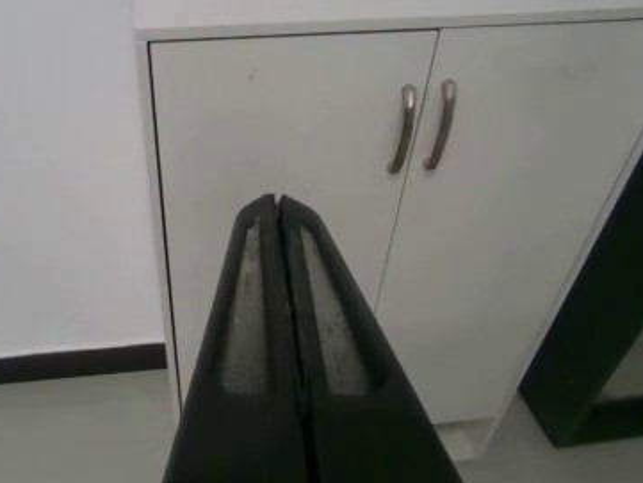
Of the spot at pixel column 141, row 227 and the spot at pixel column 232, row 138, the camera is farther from the spot at pixel column 141, row 227.
